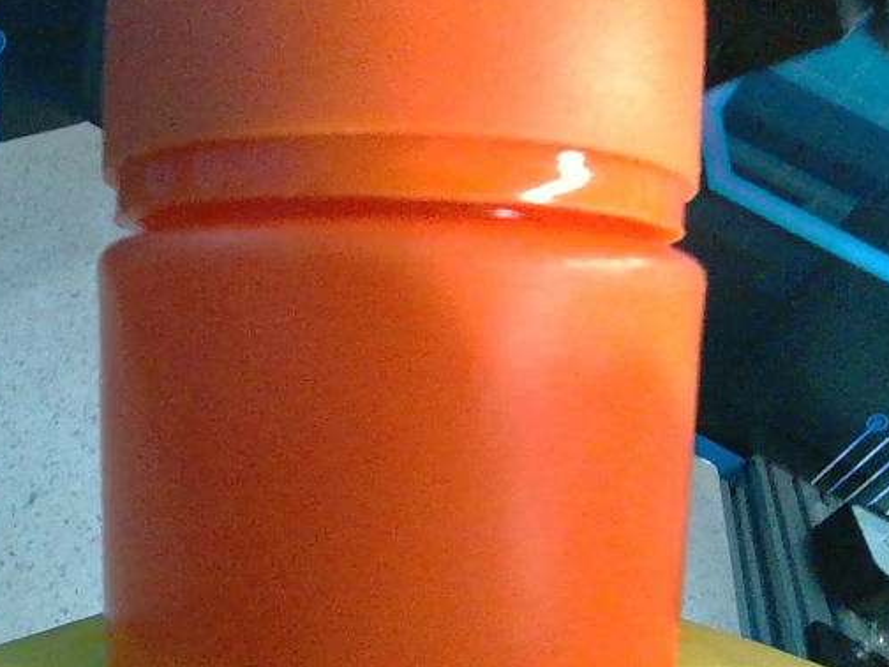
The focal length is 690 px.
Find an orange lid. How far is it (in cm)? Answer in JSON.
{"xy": [360, 67], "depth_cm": 4.6}
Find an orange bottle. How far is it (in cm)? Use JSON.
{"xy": [403, 306], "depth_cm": 4.6}
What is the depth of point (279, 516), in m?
0.049
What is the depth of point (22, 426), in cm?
37.7
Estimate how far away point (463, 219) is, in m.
0.048
